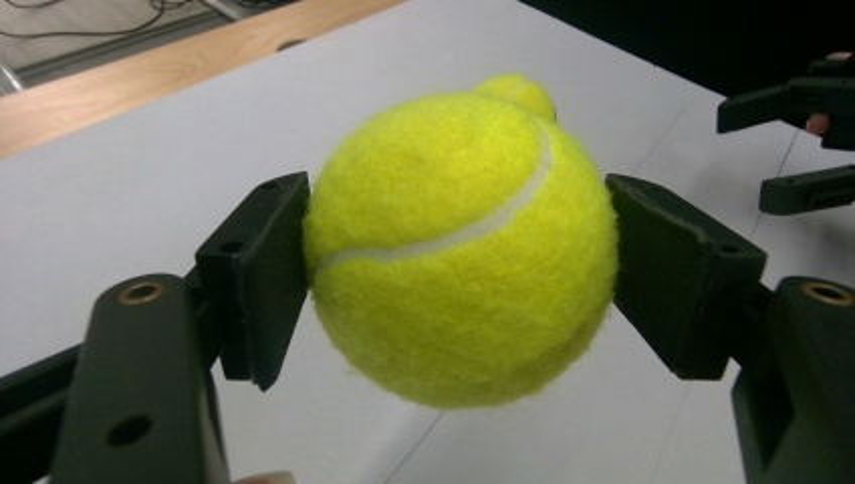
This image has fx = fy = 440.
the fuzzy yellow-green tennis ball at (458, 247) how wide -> Probably around 64 mm.
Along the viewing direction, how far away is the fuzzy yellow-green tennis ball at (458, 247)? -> The fuzzy yellow-green tennis ball at (458, 247) sits about 76 mm away.
